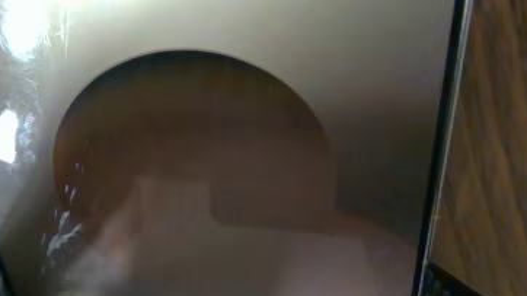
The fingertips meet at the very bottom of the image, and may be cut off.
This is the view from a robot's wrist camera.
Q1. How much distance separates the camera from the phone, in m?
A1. About 0.07 m

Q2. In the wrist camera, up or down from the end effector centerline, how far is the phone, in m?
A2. 0.06 m up

